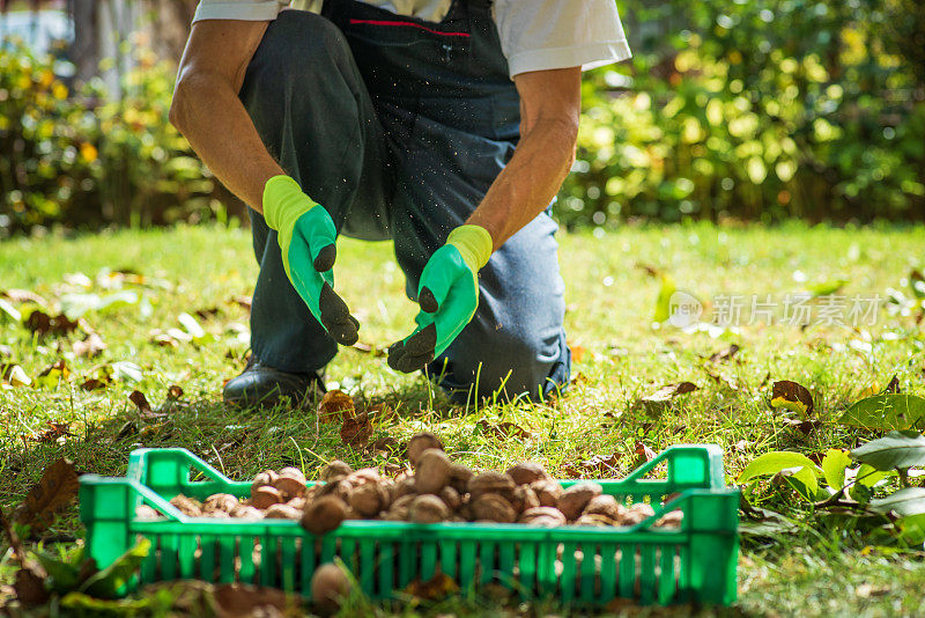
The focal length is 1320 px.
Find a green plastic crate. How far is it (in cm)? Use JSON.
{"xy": [431, 546], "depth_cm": 108.1}
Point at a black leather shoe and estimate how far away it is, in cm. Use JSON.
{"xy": [271, 387], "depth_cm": 157.2}
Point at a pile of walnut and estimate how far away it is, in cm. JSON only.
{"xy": [426, 494], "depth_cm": 113.1}
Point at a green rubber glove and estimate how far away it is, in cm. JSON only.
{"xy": [309, 254], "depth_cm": 137.7}
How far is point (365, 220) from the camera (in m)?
1.729
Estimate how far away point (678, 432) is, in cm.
147.7
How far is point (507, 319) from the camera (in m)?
1.618
